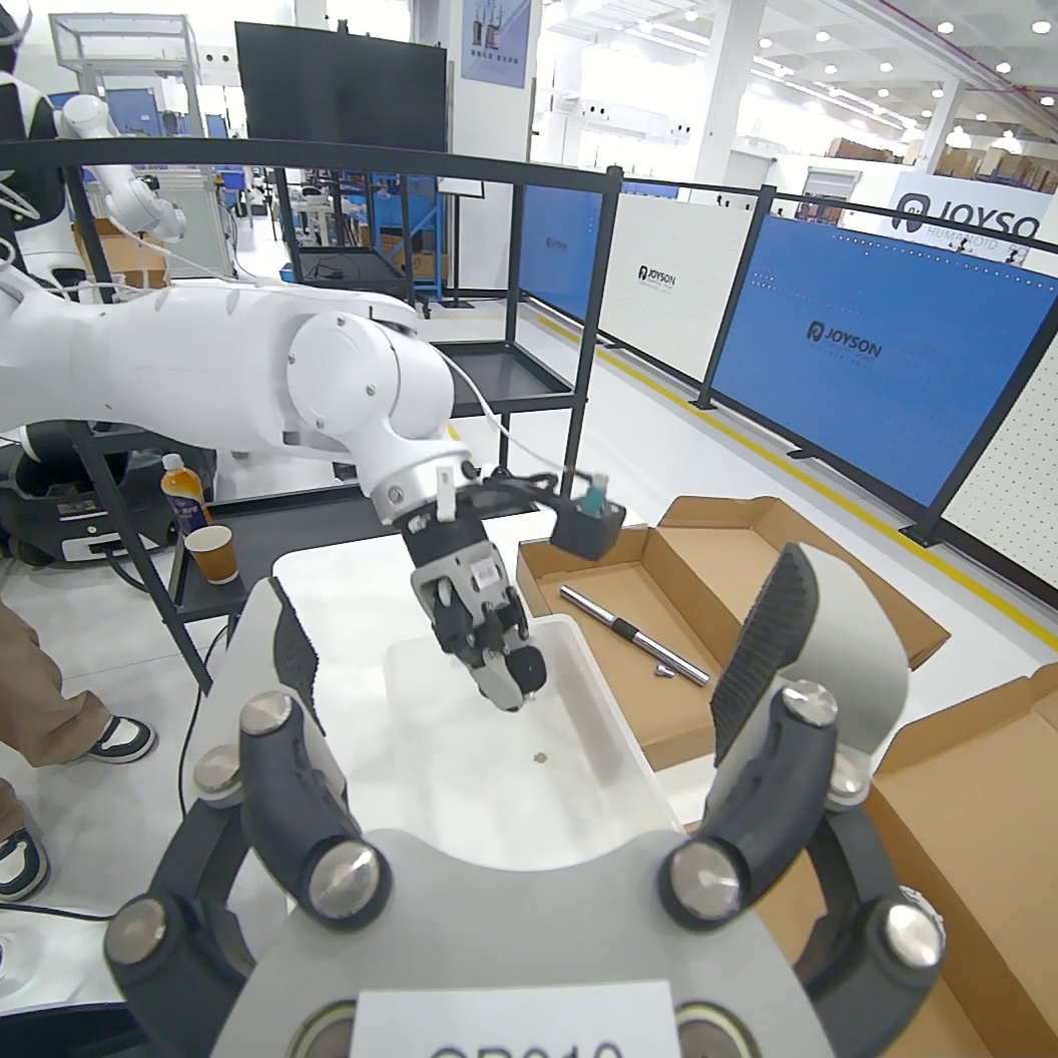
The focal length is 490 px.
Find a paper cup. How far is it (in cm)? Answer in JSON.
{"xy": [211, 552], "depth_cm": 76.9}
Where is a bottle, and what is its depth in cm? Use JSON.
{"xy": [180, 491], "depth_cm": 79.1}
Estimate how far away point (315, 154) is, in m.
0.490
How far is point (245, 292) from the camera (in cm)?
28.4
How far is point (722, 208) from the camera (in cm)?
225.8
